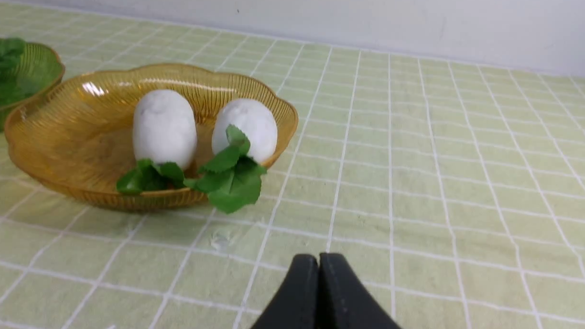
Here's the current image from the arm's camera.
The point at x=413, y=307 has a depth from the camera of 11.2 in.
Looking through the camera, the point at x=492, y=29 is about 27.3 in away.
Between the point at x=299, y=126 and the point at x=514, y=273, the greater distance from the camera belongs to the point at x=299, y=126.
